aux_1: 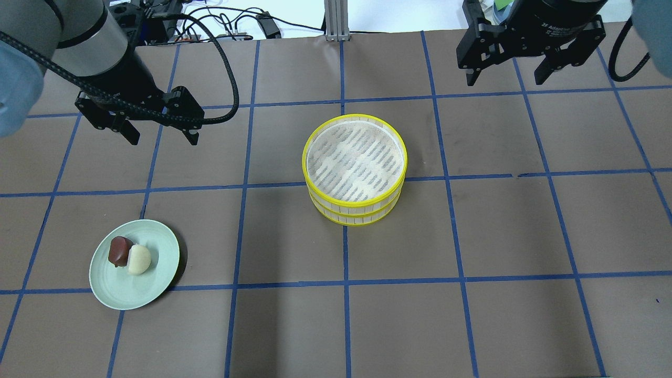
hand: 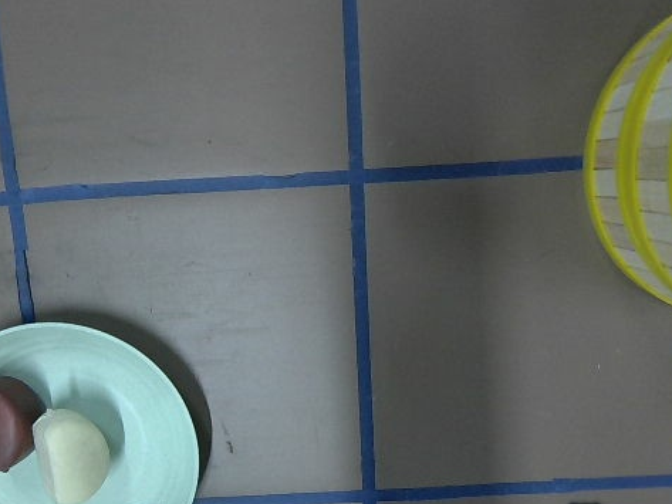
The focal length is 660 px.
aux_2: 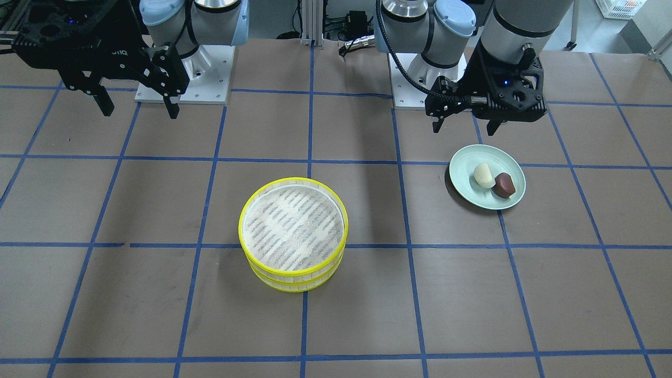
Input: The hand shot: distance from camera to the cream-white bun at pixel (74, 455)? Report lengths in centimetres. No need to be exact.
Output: Roughly 45 cm
